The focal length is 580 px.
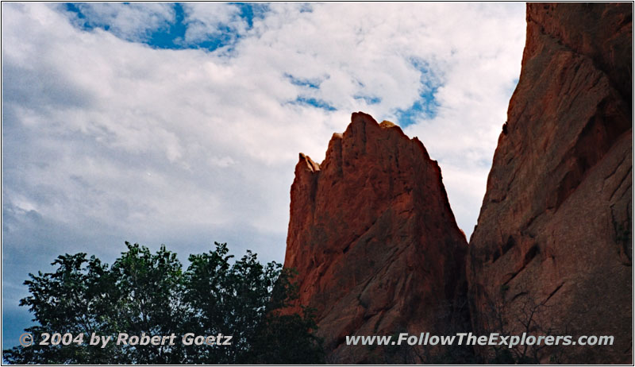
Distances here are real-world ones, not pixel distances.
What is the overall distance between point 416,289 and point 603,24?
2156cm

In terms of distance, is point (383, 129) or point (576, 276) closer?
point (576, 276)

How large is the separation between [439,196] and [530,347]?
2108 centimetres

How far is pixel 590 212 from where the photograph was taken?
31609mm

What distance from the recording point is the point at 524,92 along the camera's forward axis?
136 ft

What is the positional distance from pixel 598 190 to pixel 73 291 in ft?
96.4

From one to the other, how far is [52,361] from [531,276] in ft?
88.7

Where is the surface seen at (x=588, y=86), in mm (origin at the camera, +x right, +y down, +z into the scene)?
(16790, -5973, 36188)

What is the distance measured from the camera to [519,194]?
1513 inches

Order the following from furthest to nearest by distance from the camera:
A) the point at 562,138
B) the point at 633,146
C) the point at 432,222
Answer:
the point at 432,222
the point at 562,138
the point at 633,146

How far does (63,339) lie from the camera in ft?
102

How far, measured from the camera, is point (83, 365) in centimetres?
2919

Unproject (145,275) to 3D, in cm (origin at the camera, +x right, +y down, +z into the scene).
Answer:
(-953, 509, 3241)

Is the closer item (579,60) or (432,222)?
(579,60)

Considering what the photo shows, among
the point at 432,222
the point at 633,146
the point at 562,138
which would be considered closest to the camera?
the point at 633,146

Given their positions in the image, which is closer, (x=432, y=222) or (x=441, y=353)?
(x=441, y=353)

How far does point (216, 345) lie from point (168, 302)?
3.79 m

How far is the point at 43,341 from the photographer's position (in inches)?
1224

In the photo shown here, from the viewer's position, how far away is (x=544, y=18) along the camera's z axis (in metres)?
42.6

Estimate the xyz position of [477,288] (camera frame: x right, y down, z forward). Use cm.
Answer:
(1093, 719, 3994)

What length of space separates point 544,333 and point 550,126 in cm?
1386

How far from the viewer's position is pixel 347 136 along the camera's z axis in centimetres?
5284

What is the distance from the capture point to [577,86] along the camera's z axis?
36906 mm
